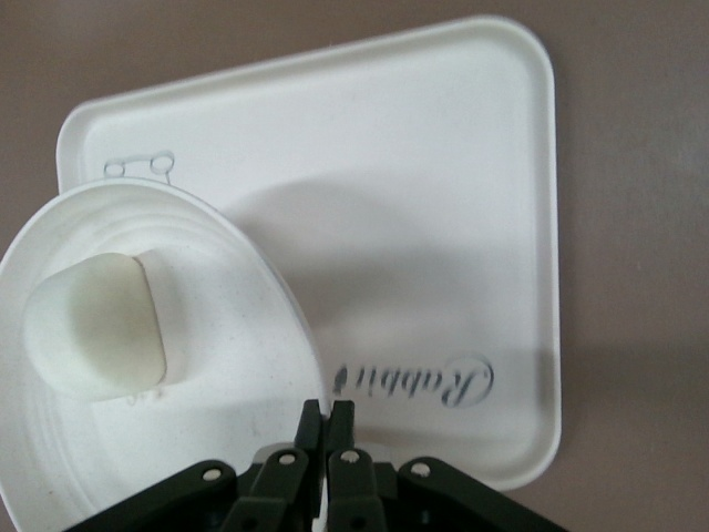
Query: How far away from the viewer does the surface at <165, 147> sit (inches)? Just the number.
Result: 10.3
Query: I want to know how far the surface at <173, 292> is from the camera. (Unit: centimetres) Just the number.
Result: 18.3
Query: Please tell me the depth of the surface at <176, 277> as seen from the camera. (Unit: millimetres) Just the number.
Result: 182
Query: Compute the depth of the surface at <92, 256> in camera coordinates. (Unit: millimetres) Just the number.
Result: 176
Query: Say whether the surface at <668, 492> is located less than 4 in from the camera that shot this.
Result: no
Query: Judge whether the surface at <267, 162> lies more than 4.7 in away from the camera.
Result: yes
